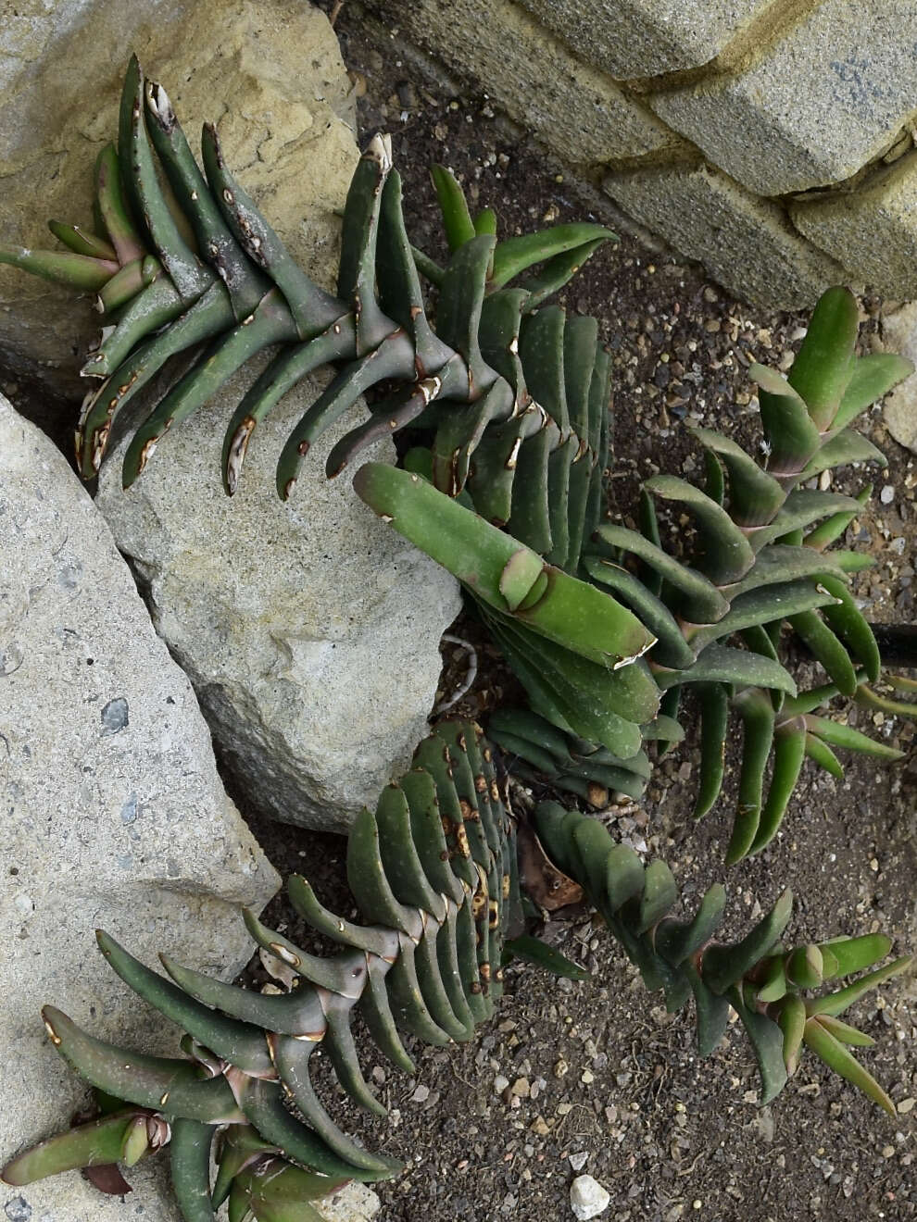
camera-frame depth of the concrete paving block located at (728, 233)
~137.3 centimeters
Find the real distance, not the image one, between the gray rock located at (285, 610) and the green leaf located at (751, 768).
~36.1 centimeters
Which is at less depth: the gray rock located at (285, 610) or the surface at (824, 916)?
the gray rock located at (285, 610)
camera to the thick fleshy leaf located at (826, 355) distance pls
~112.1 centimeters
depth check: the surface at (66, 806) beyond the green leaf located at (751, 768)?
nope
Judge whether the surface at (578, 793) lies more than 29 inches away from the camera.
yep
